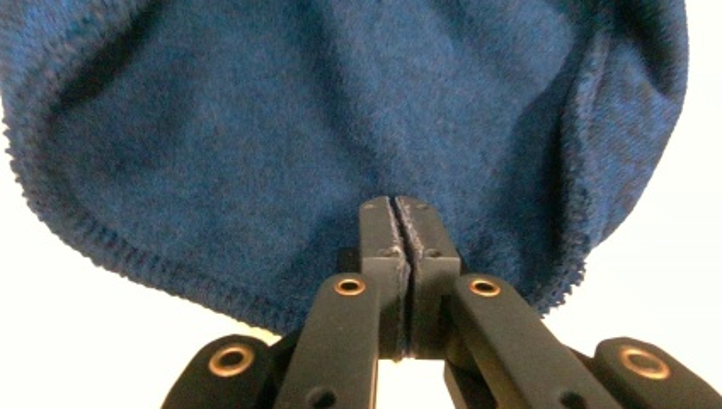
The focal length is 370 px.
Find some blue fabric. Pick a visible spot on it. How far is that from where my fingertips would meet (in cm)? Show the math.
Where the fingertips would meet: pixel (392, 229), depth: about 11.4 cm
Blue fabric: pixel (217, 118), depth: about 10.0 cm
Forward = object depth - fingertip depth = 10.0 - 11.4 = -1.4 cm
Right of the fingertips: about -4.9 cm
Down from the fingertips: about -3.1 cm
Straight-line distance = sqrt(forward^2 + right^2 + down^2) = sqrt((-1.4)^2 + (-4.9)^2 + (-3.1)^2) = 6.0 cm
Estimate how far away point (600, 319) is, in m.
0.127
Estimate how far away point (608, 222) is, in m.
0.112
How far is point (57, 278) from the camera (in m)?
0.104
